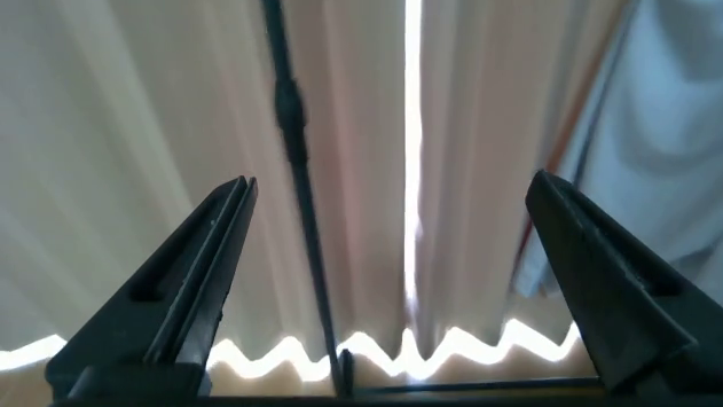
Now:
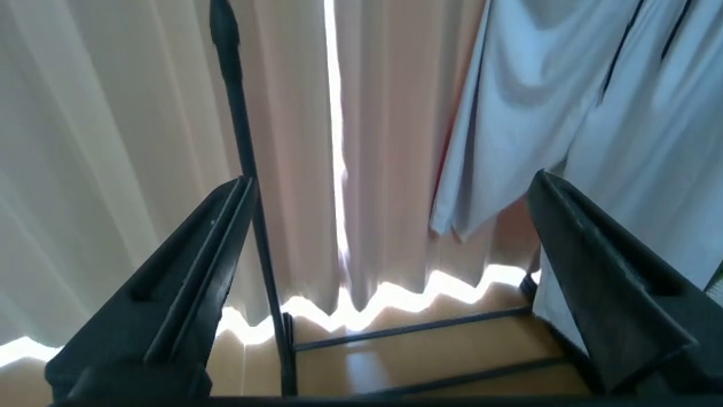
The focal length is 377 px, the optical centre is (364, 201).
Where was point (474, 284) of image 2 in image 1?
[559, 342]
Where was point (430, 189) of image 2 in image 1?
[516, 246]
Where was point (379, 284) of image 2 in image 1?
[448, 330]
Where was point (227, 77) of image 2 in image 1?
[292, 159]
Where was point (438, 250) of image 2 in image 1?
[518, 301]
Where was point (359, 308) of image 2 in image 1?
[424, 356]
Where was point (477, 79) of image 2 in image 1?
[588, 131]
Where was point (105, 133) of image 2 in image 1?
[176, 183]
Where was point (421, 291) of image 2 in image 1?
[495, 344]
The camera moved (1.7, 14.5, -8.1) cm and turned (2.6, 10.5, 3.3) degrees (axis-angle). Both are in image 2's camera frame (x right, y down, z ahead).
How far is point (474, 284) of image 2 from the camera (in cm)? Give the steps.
In image 1: (559, 342)
Lens distortion: small
With the camera's turn undone = (559, 342) rotated by (-2.6, -10.5, -3.3) degrees = (488, 342)
Parallax in y = 342 - 284 = 58 px
Pixels from centre = 342 - 201 = 141 px
Depth = (focal length * move down - pixels from centre * move ahead) / parallax = (377 * 14.5 - 141 * (-8.1)) / 58 = (5466.5 - (-1142.1)) / 58 = 6608.6 / 58 = 113.9 cm
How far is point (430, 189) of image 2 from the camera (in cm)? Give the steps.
In image 1: (516, 246)
Lens distortion: small
With the camera's turn undone = (516, 246) rotated by (-2.6, -10.5, -3.3) degrees = (444, 254)
Parallax in y = 254 - 189 = 65 px
Pixels from centre = 254 - 201 = 53 px
Depth = (focal length * move down - pixels from centre * move ahead) / parallax = (377 * 14.5 - 53 * (-8.1)) / 65 = (5466.5 - (-429.3)) / 65 = 5895.8 / 65 = 90.7 cm
